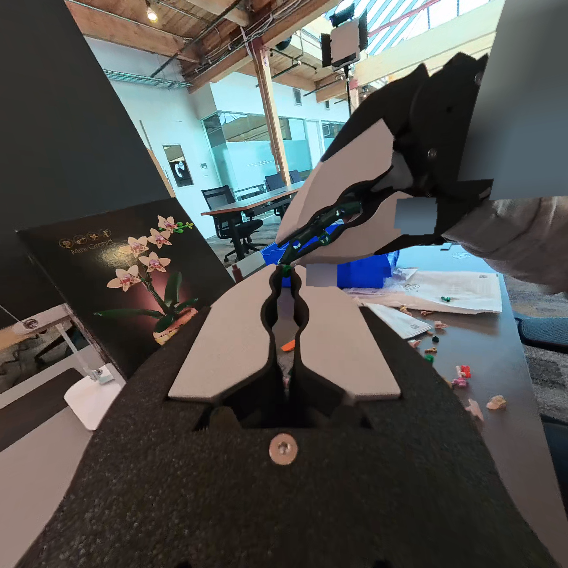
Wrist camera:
Query: At what distance from the camera does pixel (12, 243) appear? Use m. No need to be exact. Leave out the unit.
Result: 0.3
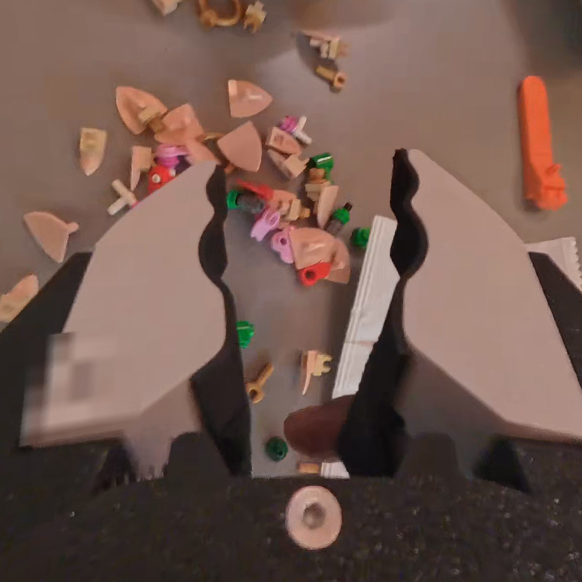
Query: At what distance from the camera does pixel (445, 129) appear? Use m. No need to be exact. Leave out the unit.
Result: 0.2
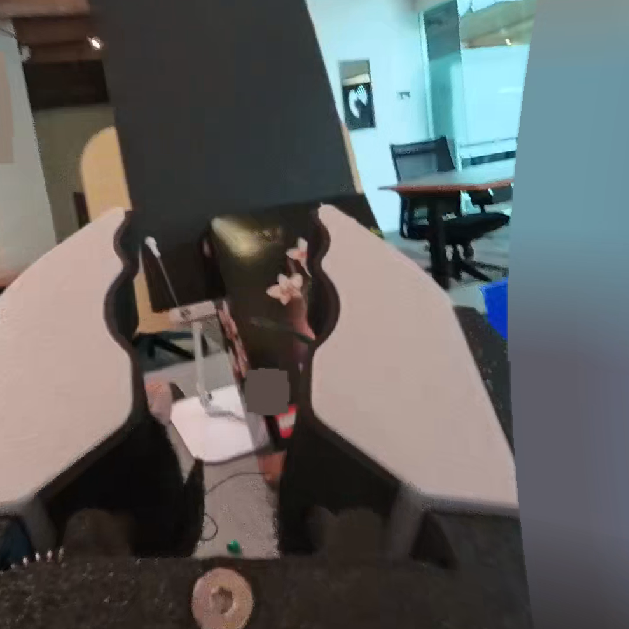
Query: At what distance from the camera does pixel (185, 105) appear? Use m. No need to be exact. Leave out the unit.
Result: 0.6
